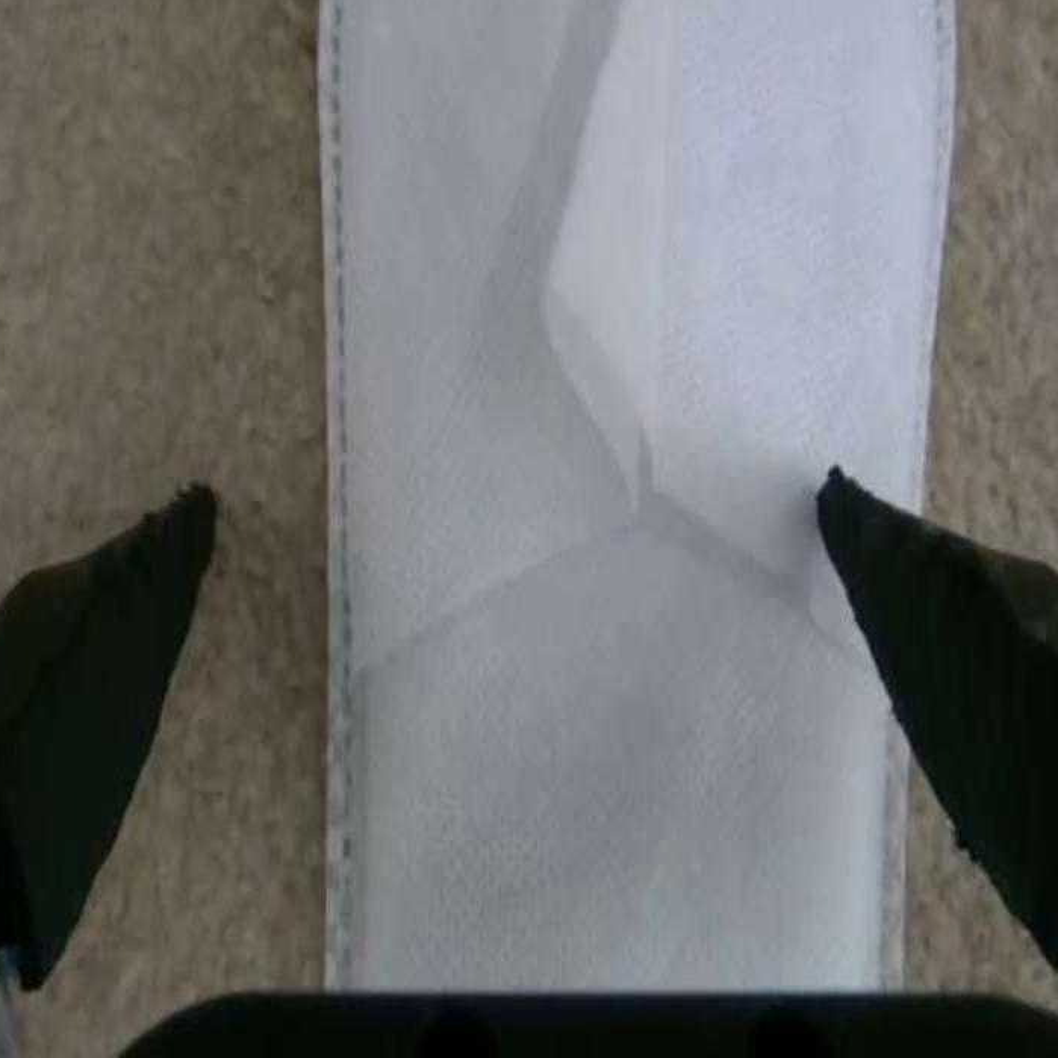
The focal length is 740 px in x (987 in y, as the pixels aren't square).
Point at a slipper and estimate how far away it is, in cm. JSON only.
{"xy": [631, 498], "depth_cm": 12.5}
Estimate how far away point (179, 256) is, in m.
0.13
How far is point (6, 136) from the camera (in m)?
0.12
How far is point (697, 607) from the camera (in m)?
0.13
